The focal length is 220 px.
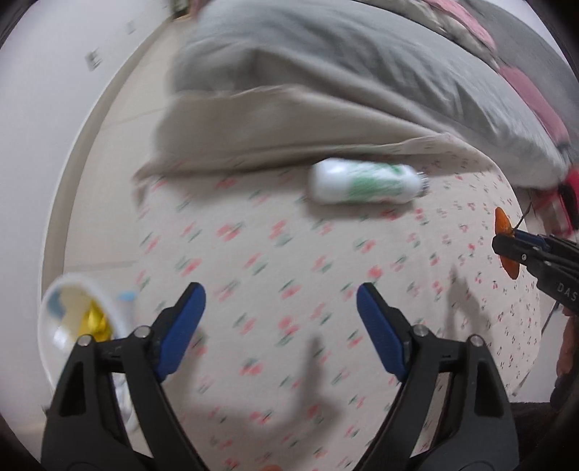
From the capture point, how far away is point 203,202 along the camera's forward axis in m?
0.180

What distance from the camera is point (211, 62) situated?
0.371 ft

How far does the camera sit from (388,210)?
191 mm

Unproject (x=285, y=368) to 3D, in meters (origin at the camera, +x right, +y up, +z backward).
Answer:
(0.004, -0.101, -0.137)

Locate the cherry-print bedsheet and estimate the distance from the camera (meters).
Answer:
(253, 253), 0.168 meters

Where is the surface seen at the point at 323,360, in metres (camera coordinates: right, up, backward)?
(0.032, -0.098, -0.141)

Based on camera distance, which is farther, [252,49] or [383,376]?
[383,376]

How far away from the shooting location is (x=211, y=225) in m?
0.174

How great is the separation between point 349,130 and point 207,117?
11.1 cm

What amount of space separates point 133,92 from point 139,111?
232 mm

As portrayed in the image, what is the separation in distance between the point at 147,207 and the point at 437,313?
279 millimetres

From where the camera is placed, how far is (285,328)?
0.149 meters

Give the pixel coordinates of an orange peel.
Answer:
(502,220)

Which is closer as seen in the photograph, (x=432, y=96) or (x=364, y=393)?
(x=364, y=393)

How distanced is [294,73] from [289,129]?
44 millimetres

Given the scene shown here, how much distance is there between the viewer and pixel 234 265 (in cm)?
16.4

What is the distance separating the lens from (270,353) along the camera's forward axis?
0.463ft

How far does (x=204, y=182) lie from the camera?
0.606 feet
